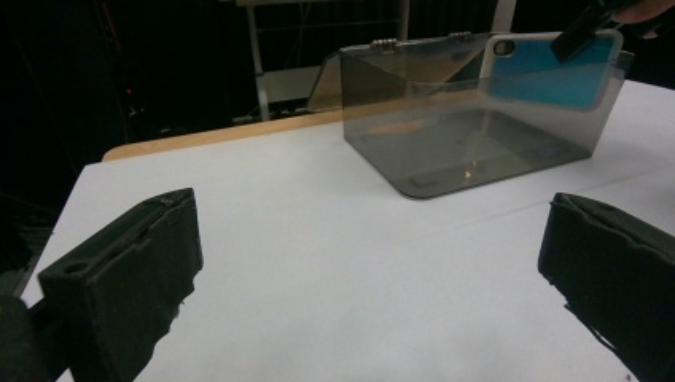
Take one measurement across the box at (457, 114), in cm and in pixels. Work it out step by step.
Physical size ≈ 25.5 cm
Opposite edges: (345, 124), (613, 101)
Size in the image = √((613 − 345)² + (124 − 101)²) = 269 px
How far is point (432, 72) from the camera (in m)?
0.425
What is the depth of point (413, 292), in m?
0.211
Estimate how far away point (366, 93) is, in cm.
32.0
